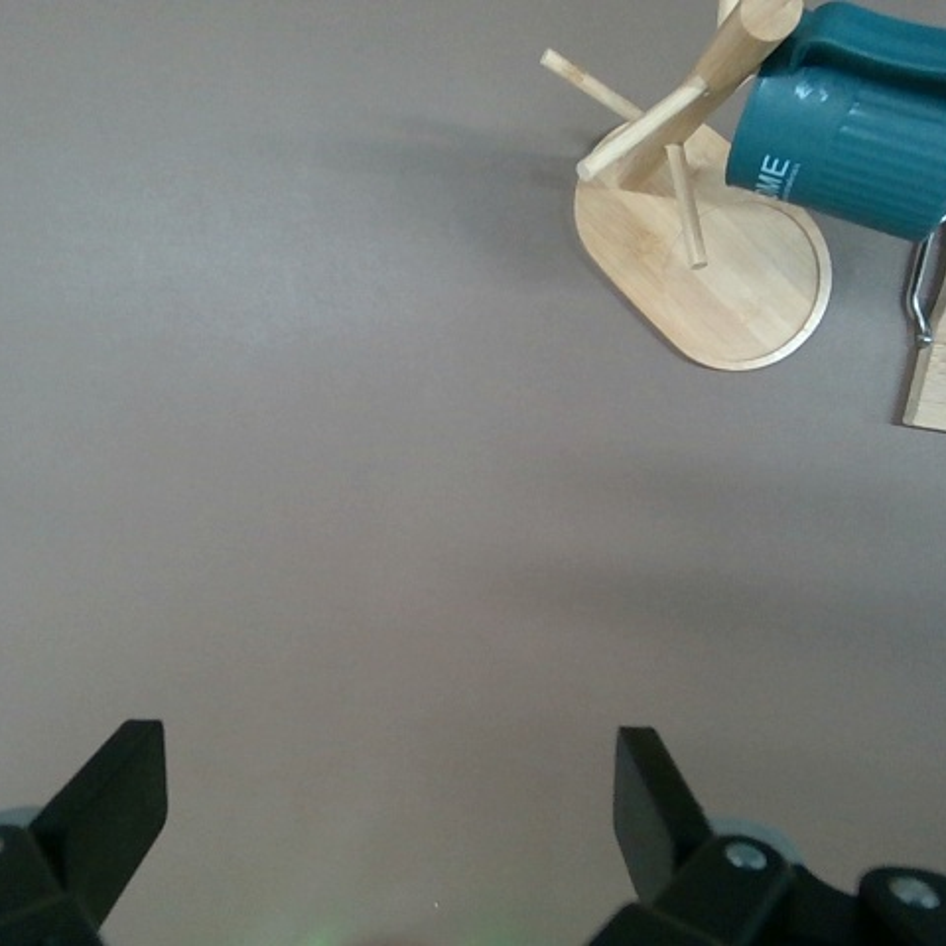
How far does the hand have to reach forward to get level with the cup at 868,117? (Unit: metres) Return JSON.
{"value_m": 0.175}
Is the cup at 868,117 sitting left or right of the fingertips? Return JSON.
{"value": "right"}
